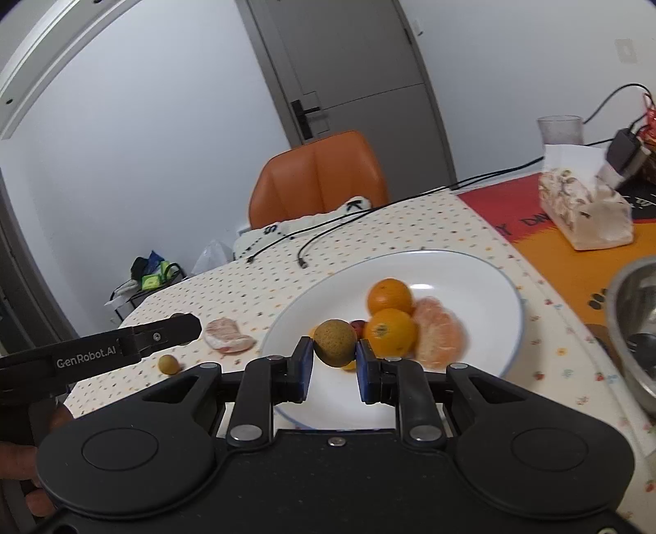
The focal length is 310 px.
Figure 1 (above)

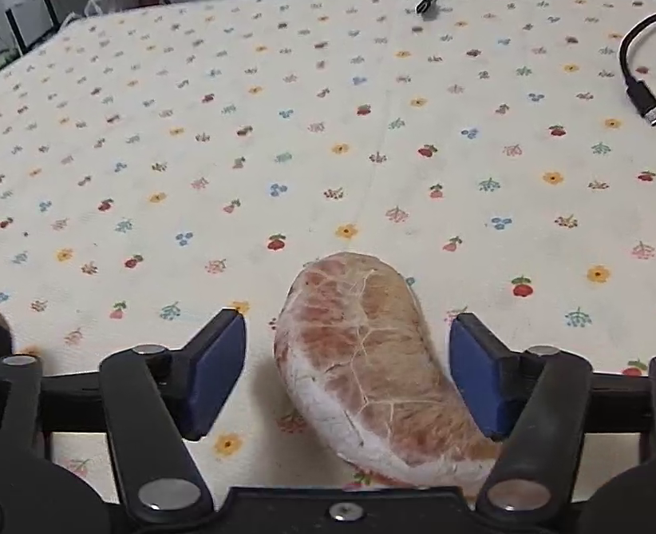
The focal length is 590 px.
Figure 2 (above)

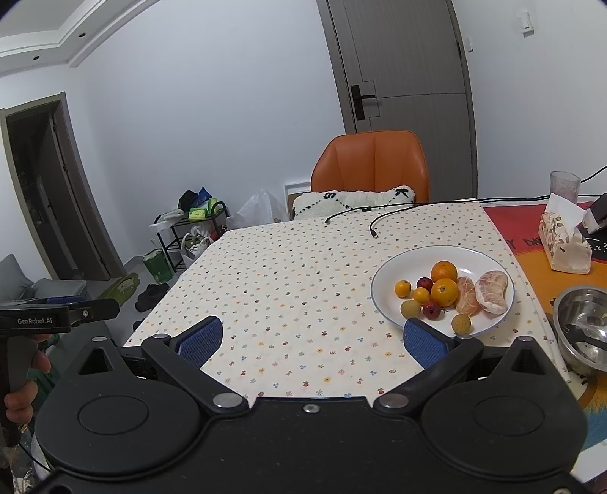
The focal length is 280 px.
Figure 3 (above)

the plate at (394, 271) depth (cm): 43
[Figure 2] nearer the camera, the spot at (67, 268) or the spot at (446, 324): spot at (446, 324)
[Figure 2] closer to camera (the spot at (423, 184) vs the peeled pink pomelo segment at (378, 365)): peeled pink pomelo segment at (378, 365)
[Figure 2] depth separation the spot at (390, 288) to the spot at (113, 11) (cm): 141
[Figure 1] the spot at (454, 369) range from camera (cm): 9
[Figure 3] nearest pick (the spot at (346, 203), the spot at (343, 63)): spot at (346, 203)
